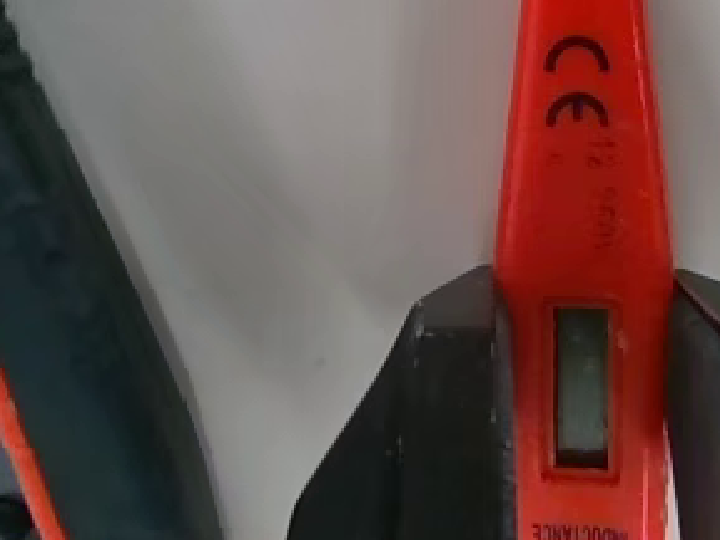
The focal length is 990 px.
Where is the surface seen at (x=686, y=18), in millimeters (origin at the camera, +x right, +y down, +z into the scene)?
(31, -24, 92)

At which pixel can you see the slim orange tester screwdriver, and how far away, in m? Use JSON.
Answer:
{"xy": [581, 148], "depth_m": 0.087}

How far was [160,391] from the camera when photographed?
10.0 cm

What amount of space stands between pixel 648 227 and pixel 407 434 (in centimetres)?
3.2

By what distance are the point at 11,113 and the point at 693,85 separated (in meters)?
0.063

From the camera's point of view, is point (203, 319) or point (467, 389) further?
point (203, 319)

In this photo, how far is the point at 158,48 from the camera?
0.096 meters

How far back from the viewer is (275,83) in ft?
0.314

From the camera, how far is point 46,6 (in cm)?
9.5

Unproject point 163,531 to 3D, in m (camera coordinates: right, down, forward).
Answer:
(-0.019, 0.025, 0.098)

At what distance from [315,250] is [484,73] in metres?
0.024

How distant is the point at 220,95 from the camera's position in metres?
0.097

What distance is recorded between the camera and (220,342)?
0.341 ft

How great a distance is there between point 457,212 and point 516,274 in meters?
0.010

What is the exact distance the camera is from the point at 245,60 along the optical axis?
0.095 meters

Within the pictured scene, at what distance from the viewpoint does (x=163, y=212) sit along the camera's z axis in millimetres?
100
